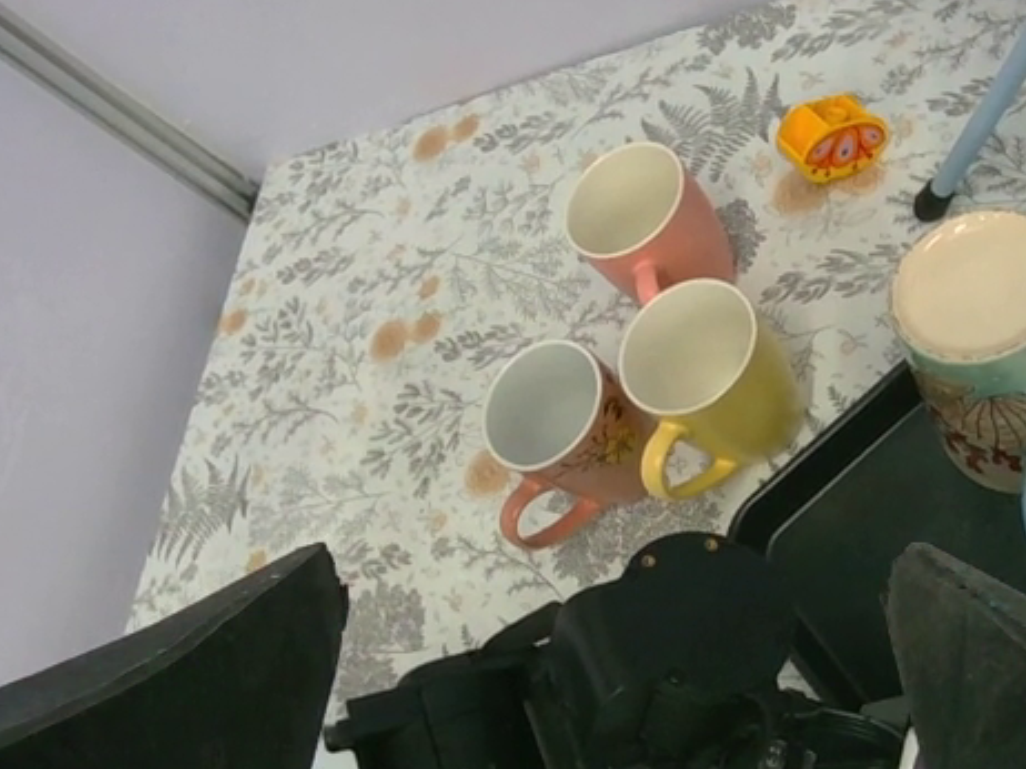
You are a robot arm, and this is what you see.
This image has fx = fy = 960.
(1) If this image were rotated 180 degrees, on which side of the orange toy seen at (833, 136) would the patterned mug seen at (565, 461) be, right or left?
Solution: Right
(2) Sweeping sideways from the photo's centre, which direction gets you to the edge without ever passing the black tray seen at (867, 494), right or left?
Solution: Left
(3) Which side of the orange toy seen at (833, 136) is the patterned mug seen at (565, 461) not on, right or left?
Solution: Right
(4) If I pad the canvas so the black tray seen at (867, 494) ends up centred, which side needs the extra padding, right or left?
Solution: Right
